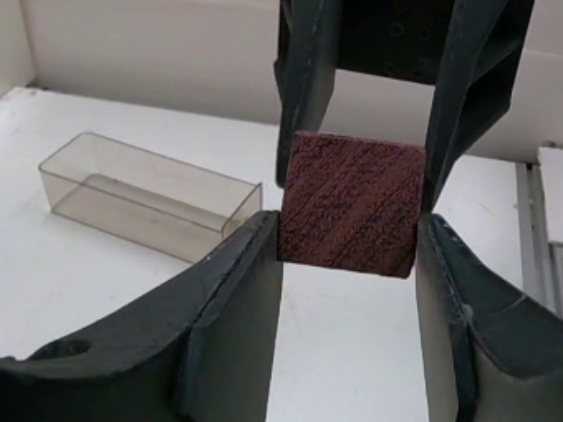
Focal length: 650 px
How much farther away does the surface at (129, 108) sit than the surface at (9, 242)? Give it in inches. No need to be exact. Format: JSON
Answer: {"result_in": 8}
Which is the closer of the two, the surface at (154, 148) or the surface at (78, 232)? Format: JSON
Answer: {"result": "surface at (78, 232)"}
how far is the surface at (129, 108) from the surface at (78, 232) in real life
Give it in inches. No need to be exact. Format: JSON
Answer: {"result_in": 10}
